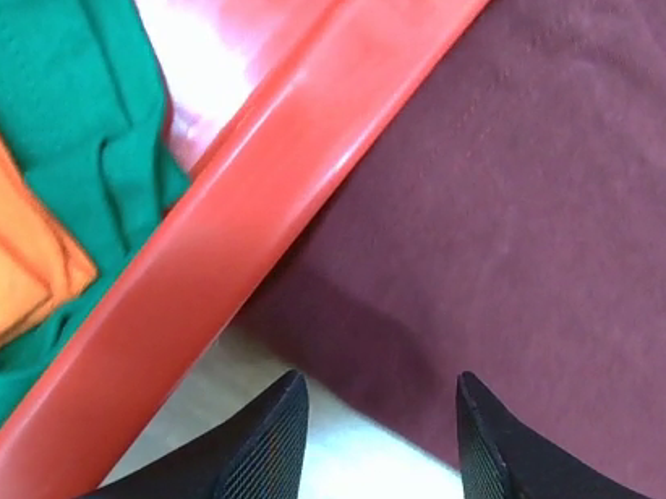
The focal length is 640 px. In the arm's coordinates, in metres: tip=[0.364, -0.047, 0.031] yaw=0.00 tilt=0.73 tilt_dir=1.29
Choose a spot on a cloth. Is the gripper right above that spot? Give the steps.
Cloth: at (20, 0)
Where the gripper would land: (366, 372)
Error right in the image ≈ -0.068 m
Error up in the image ≈ 0.081 m
Image right, in the arm's axes = (cos(yaw), sin(yaw)) = (cos(0.00), sin(0.00)) = (1.000, 0.000)
Image up, in the arm's axes = (-sin(yaw), cos(yaw)) = (0.000, 1.000)
Move = error right * image right + error up * image up = -0.068 * (1.000, 0.000) + 0.081 * (0.000, 1.000) = (-0.068, 0.081) m
New position = tip + move = (0.364, -0.047) + (-0.068, 0.081) = (0.296, 0.034) m
Length of the move = sqrt((-0.068)^2 + 0.081^2) = 0.106 m
Lined up (within 0.02 m)? 0.106 >= 0.02, so no
